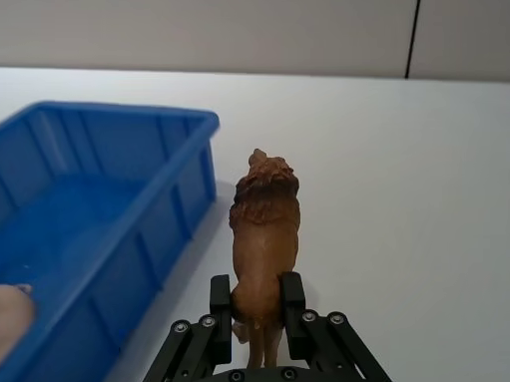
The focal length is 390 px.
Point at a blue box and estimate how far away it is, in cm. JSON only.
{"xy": [79, 200], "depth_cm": 33.9}
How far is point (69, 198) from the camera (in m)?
0.34
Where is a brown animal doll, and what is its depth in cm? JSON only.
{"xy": [264, 209], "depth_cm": 17.3}
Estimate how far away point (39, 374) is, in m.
0.16
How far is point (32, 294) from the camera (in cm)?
26.3
